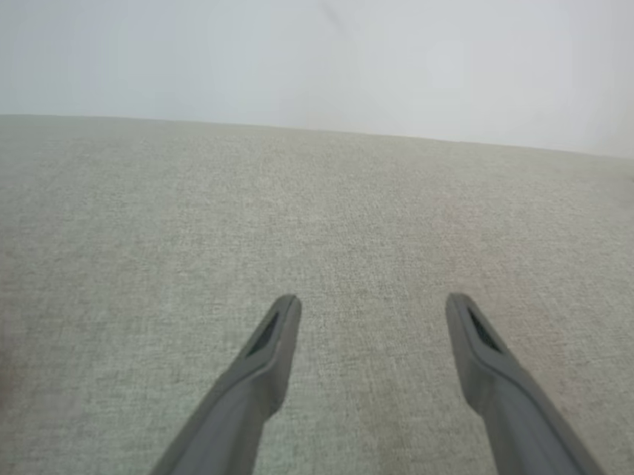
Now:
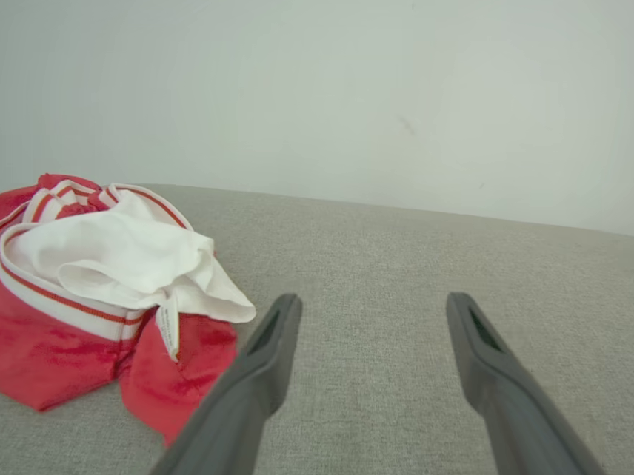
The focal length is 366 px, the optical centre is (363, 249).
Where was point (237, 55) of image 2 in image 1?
out of view
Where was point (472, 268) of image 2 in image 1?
[428, 213]
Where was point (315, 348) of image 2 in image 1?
[143, 404]
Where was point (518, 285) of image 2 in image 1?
[495, 234]
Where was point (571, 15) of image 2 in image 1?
out of view
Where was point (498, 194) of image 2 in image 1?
[450, 113]
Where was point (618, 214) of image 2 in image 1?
[580, 134]
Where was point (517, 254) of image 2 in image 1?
[487, 188]
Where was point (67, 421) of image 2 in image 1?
out of view
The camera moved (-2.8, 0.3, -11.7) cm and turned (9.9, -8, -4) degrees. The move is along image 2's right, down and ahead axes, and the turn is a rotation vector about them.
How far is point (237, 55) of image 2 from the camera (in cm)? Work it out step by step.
In image 1: out of view, so can't triangulate
Depth ≈ 54.0 cm
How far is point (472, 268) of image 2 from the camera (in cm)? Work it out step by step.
In image 1: (428, 213)
Lens distortion: small
Without the rotation = (428, 213) rotated by (-9.9, 8, 4) degrees = (483, 283)
Parallax in y = 283 - 268 = 15 px
Pixels from centre = 283 - 249 = 34 px
Depth = (focal length × move down - pixels from centre × move ahead) / parallax = (366 × 0.3 - 34 × (-11.7)) / 15 = (109.8 - (-397.8)) / 15 = 507.6 / 15 = 33.8 cm
